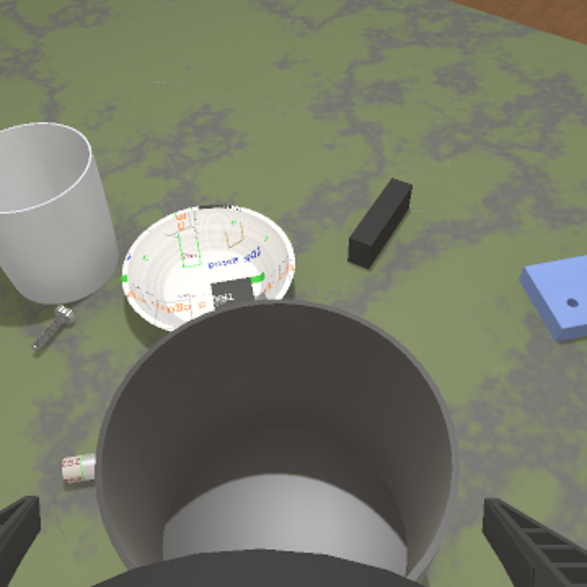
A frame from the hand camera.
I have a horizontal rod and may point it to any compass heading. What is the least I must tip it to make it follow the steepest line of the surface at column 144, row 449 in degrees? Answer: 89
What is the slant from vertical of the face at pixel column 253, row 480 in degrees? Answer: 90
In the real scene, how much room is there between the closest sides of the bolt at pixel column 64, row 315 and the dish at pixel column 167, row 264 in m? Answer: 0.041
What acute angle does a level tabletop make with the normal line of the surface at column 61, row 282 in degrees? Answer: 4
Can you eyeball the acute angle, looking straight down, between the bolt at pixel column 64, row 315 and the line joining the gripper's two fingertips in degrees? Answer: 62
